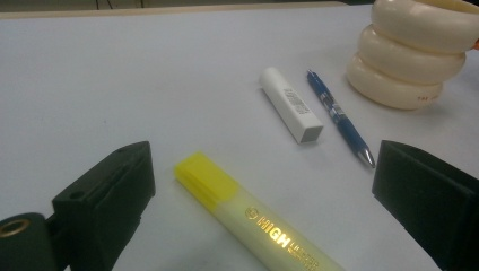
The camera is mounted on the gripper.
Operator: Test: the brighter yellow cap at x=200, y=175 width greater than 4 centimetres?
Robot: No
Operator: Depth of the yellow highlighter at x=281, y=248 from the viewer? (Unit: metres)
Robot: 0.12 metres
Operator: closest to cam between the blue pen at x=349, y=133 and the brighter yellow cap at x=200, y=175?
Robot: The brighter yellow cap
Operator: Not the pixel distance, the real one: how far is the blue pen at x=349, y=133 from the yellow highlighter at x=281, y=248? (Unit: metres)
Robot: 0.13 metres
